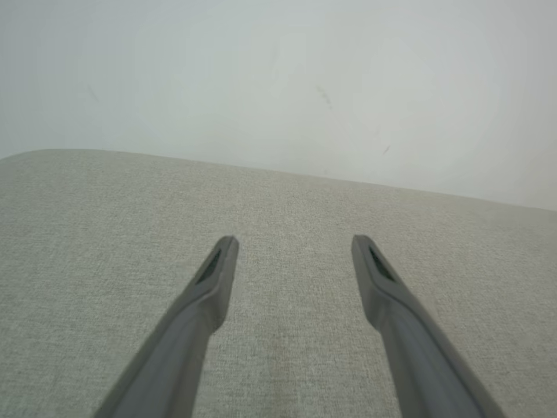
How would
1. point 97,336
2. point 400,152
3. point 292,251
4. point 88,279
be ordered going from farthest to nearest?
point 400,152 → point 292,251 → point 88,279 → point 97,336

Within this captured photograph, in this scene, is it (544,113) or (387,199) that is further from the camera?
(544,113)

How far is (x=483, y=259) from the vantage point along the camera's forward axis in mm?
273

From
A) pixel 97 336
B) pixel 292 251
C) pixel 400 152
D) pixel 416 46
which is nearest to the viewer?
pixel 97 336

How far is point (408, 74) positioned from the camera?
509mm

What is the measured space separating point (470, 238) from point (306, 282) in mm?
210

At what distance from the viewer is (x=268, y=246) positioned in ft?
0.802

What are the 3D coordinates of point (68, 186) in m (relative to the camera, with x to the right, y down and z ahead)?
(-0.213, -0.023, 0.289)

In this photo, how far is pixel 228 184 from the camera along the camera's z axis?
332mm

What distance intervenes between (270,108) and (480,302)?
44.4 centimetres

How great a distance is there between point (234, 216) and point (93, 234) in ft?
0.380

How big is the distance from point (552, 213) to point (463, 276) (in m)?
0.356

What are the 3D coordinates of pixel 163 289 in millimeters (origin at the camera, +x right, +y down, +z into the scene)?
(-77, 54, 196)

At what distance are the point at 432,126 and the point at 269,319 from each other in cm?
54.9

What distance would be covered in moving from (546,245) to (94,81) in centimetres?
72.6

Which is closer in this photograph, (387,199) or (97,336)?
(97,336)

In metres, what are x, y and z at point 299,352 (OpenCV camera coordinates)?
(0.012, 0.086, 0.173)

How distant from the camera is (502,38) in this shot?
0.480 m

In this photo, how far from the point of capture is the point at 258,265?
0.737 ft

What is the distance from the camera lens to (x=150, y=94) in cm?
51.4

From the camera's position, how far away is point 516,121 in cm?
56.5

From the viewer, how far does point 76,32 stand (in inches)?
18.06
